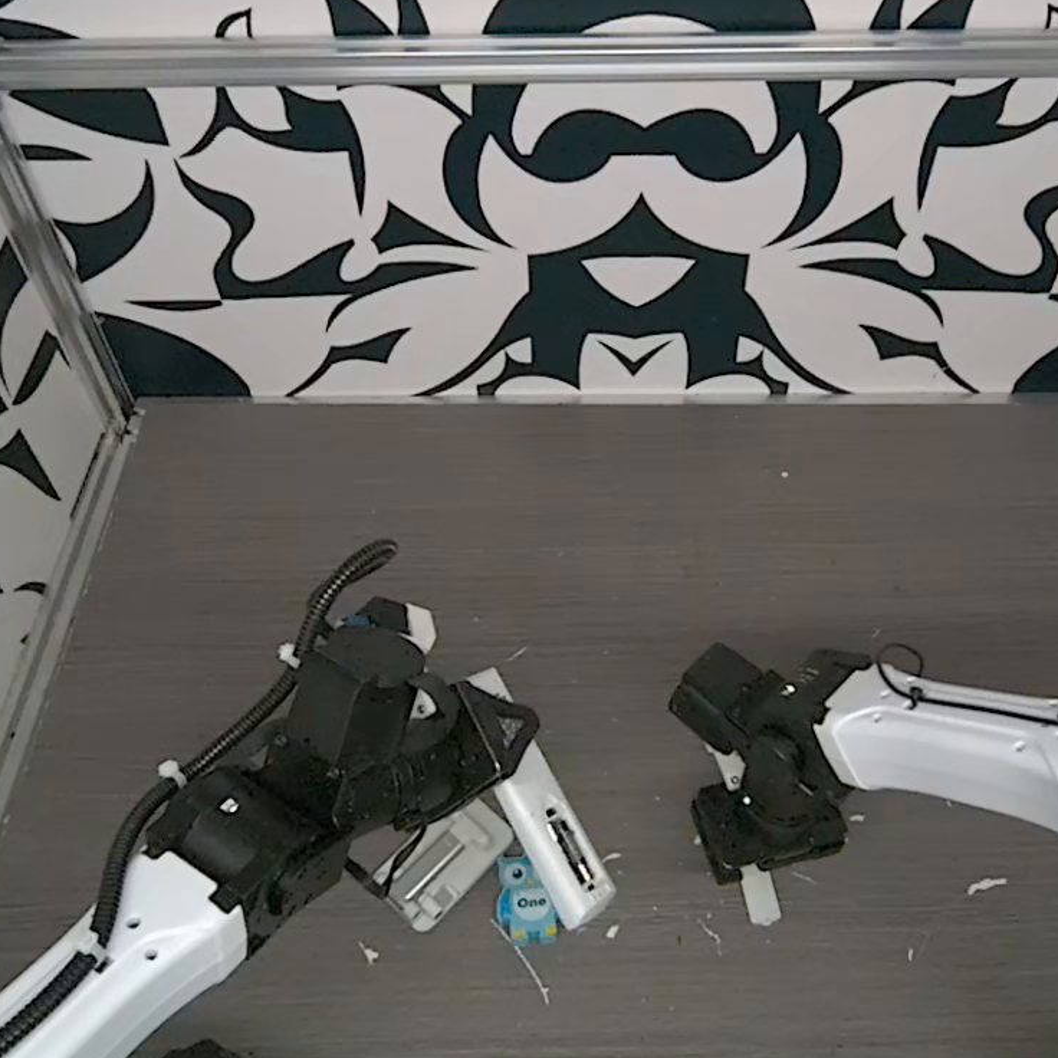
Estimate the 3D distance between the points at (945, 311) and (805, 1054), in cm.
76.6
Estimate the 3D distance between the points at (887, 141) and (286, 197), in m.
0.58
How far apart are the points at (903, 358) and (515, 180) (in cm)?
48.8
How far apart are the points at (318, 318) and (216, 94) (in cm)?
26.5
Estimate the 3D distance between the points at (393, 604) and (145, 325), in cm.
63.0
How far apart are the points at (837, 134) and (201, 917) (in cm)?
86.3
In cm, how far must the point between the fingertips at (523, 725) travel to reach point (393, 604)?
13.2
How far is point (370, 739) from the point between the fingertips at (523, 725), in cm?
20.2
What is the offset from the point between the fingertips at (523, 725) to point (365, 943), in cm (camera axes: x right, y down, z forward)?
-12.8, 18.5, 6.9
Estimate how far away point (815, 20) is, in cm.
95.0
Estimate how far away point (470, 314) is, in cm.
118.7
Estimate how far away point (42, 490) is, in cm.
113.7
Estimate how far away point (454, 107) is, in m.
1.01
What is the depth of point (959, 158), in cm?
105.8
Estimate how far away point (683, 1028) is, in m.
0.82
